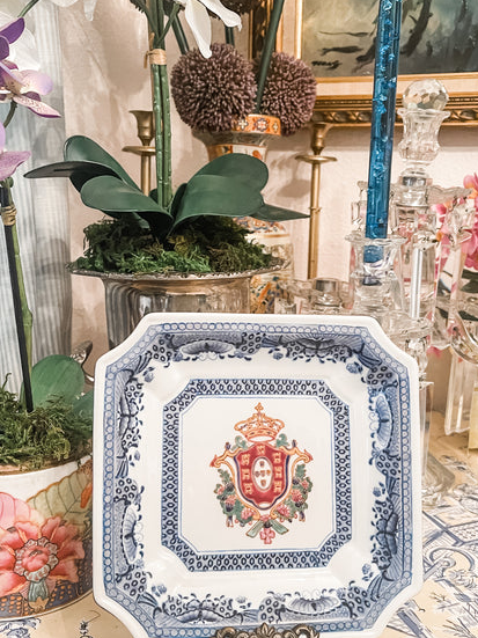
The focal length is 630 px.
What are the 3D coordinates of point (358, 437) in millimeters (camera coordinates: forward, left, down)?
(482, -92, 92)

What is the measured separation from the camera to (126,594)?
1.37 ft

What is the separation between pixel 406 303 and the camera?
62cm

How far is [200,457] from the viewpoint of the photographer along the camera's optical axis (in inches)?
18.4

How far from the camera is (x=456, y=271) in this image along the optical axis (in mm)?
696

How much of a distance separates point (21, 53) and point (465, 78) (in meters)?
0.62

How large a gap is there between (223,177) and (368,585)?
375 mm

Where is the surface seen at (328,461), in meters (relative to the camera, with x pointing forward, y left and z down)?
(0.48, -0.07, 0.11)

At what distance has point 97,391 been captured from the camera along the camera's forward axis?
1.40 feet

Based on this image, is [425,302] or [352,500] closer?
[352,500]

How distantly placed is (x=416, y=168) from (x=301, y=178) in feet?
1.51

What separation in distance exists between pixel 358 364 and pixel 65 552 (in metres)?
0.28

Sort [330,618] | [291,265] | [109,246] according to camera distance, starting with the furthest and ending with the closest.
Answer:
[291,265] > [109,246] > [330,618]

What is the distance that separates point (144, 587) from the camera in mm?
429

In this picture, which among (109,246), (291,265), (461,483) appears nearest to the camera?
(109,246)

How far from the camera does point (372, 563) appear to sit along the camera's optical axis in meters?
0.46

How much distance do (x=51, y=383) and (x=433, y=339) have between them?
41 cm

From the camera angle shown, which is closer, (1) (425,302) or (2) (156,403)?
(2) (156,403)

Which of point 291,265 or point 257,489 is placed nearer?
point 257,489

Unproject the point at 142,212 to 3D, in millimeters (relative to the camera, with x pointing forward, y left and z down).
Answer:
(602, 91, -100)

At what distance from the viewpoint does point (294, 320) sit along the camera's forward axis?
462mm

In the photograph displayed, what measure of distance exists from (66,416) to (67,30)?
0.55 meters

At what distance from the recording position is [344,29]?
0.95 meters
